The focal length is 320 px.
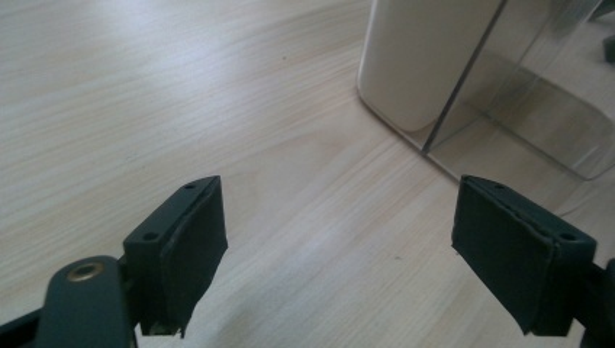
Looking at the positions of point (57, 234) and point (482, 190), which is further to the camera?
point (57, 234)

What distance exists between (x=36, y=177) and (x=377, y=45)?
192 millimetres

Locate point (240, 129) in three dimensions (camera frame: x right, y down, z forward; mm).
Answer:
(-41, -27, 189)

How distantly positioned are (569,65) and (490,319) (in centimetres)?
24.8

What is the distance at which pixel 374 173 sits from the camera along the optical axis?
0.177 metres

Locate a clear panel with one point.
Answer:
[522, 109]

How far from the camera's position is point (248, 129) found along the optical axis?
190 millimetres

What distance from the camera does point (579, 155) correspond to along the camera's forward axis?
0.198 meters

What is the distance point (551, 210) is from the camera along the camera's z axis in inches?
6.70

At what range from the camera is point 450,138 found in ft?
0.650

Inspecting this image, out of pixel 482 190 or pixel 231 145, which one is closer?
pixel 482 190

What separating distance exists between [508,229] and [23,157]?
0.717 ft

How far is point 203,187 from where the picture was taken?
0.286ft

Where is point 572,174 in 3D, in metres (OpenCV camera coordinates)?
(0.159, 0.000, 0.188)

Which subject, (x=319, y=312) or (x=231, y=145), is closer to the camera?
(x=319, y=312)

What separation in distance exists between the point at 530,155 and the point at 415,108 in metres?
0.084

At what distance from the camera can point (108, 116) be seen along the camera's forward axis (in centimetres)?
18.7

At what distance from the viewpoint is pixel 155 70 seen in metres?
0.217
